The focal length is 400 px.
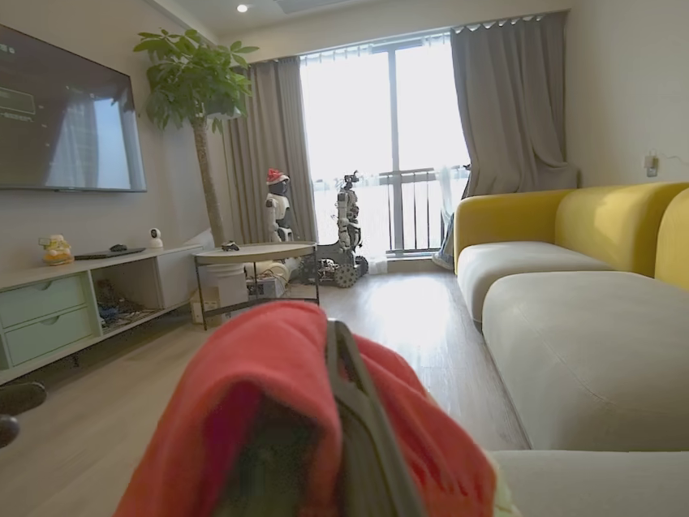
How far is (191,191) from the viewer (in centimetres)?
308.5

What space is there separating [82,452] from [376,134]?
3.38 m

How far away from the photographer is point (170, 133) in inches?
114.89

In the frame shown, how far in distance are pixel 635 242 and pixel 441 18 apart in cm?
278.7

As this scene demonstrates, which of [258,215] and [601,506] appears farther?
[258,215]

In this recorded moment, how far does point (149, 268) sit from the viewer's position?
213.3 cm

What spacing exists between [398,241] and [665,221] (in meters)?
2.48

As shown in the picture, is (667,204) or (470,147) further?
(470,147)

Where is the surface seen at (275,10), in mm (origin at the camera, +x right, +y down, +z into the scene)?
(-616, -2204, 3576)

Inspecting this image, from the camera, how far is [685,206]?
4.465 feet

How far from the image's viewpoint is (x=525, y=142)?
326.7 cm

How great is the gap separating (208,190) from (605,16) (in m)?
2.82

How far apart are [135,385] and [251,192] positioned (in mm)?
2460

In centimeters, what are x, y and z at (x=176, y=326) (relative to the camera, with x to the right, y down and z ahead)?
(-104.5, 42.4, 243.5)

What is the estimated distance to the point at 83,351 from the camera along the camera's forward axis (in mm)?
2072

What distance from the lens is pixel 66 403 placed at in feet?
4.84

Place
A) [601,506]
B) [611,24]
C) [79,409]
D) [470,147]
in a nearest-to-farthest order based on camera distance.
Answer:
[601,506] → [79,409] → [611,24] → [470,147]

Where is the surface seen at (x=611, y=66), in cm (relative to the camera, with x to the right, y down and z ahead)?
(158.5, -114.6, 249.9)

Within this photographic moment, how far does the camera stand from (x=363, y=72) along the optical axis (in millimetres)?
3818

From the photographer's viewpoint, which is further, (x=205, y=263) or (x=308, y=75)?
(x=308, y=75)

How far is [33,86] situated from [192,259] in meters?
1.17

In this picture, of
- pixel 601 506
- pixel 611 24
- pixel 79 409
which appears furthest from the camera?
pixel 611 24

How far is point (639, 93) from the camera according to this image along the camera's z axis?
2177 millimetres
